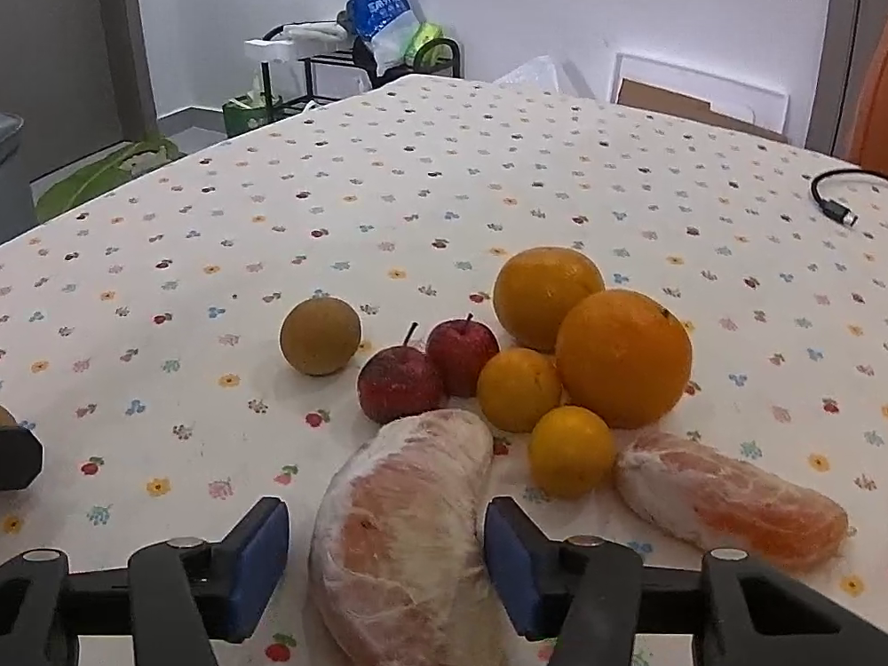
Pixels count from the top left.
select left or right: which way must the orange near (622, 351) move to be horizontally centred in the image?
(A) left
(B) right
A
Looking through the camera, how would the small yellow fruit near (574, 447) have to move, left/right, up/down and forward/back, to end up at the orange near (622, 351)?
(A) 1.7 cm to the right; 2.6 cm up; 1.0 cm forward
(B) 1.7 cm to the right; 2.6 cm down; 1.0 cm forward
A
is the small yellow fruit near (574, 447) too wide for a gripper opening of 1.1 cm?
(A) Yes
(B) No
A
